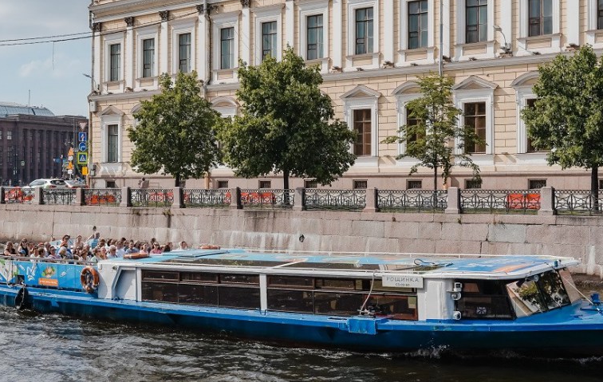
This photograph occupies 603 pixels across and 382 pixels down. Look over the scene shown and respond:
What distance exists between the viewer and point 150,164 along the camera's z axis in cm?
3670

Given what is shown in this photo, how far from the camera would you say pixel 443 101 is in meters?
30.8

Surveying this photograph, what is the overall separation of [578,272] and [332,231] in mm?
8098

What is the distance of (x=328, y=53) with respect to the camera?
38.0m

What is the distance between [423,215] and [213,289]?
34.0ft

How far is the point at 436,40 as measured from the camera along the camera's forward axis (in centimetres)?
3477

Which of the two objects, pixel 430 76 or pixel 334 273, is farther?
pixel 430 76

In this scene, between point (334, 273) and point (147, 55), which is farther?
point (147, 55)

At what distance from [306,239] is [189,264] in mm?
10877

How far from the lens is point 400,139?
3190 cm

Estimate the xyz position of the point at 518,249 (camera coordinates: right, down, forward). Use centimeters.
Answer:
(623, 167, 2523)

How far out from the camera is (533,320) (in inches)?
599

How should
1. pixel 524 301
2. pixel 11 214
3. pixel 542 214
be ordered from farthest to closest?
1. pixel 11 214
2. pixel 542 214
3. pixel 524 301

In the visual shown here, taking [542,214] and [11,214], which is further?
[11,214]

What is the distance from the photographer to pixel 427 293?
1588 centimetres

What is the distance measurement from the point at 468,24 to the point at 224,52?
12.4 meters

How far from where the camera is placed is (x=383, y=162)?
36.1 meters

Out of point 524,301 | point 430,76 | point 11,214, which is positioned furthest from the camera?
point 11,214

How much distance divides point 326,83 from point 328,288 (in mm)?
21972

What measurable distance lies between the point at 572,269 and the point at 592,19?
11.3m

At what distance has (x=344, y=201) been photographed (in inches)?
1167

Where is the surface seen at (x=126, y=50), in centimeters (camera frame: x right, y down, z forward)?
(-907, -727, 4478)

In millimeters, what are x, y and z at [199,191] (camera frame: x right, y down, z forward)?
(-4011, 31, 33939)
